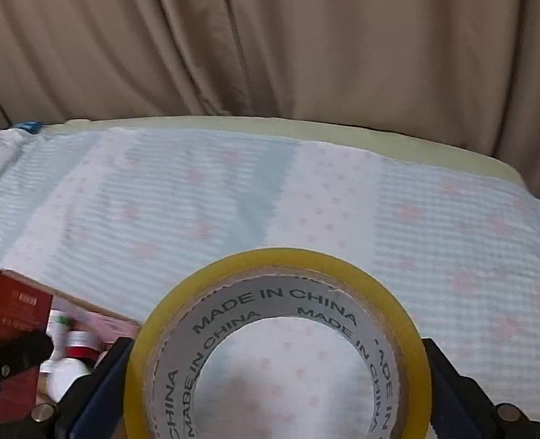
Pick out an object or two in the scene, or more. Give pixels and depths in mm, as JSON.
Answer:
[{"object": "carton", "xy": [2, 318], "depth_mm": 123}]

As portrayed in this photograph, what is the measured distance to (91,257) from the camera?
1.789 feet

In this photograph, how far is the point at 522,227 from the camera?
0.48 metres

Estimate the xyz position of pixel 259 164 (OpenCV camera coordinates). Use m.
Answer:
(-0.021, -0.108, 0.649)

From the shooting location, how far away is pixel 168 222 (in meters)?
0.58

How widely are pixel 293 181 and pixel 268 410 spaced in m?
0.40

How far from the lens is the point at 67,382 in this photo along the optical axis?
338 mm

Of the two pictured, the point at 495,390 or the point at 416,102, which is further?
the point at 416,102

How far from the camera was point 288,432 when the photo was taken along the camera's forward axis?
0.33m

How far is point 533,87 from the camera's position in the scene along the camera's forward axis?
1.638 feet

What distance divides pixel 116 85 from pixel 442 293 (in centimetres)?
96.1

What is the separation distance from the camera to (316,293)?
0.339 feet

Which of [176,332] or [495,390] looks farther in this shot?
[495,390]

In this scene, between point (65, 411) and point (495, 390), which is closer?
point (65, 411)

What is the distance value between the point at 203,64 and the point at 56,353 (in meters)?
0.71

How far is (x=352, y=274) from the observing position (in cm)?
10.3

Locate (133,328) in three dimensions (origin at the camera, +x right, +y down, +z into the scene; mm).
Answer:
(-166, 130, 362)

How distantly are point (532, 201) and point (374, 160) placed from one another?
1.165 feet
